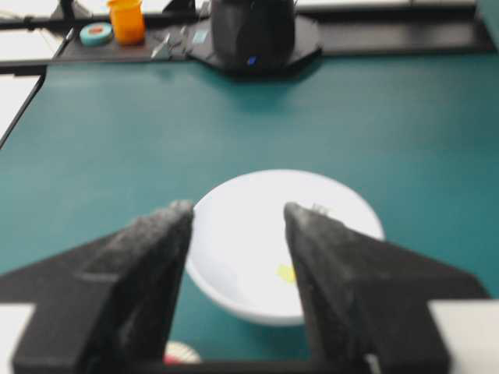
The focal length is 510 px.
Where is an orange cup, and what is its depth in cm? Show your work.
Location: (126, 20)
Edges: (111, 24), (144, 19)
Size in pixels = √((144 − 111)² + (24 − 19)²) = 33 px
Actual size ≈ 5.1 cm
Distance = focal length × actual size / size in pixels = 510 × 5.1 / 33 = 78.8 cm
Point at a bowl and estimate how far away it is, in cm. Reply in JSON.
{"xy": [257, 234], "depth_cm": 44.1}
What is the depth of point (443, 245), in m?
0.450
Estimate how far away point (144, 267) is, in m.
0.105
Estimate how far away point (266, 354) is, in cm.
38.0
